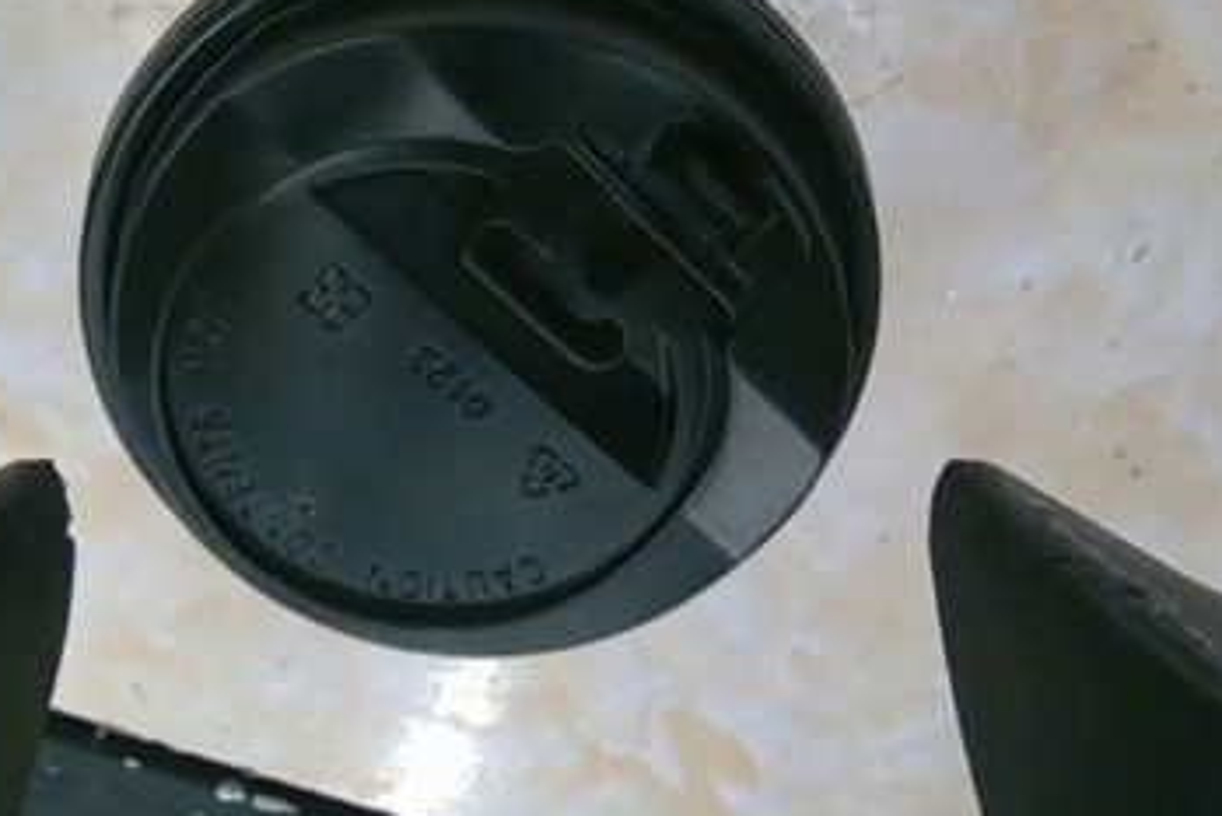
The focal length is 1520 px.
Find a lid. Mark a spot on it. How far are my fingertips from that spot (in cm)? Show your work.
Where the fingertips would meet: at (500, 482), depth ~ 14.9 cm
Lid: at (481, 243), depth ~ 15.5 cm
Forward = object depth - fingertip depth = 15.5 - 14.9 = 0.6 cm
Right of the fingertips ~ -0.2 cm
Down from the fingertips ~ -2.3 cm
Distance = sqrt(forward**2 + right**2 + down**2) = sqrt(0.6**2 + (-0.2)**2 + (-2.3)**2) = 2.4 cm
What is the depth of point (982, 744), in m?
0.132
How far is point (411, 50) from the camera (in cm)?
14.6
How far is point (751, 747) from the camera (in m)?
0.326
